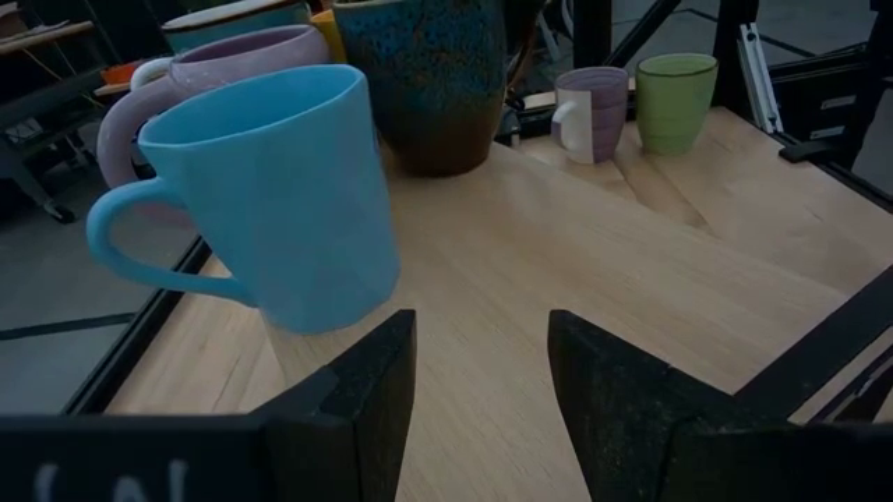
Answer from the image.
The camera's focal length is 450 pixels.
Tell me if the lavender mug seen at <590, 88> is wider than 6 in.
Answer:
no
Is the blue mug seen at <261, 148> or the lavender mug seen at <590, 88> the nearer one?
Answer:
the blue mug
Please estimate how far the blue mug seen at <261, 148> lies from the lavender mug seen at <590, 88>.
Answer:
18.8 in
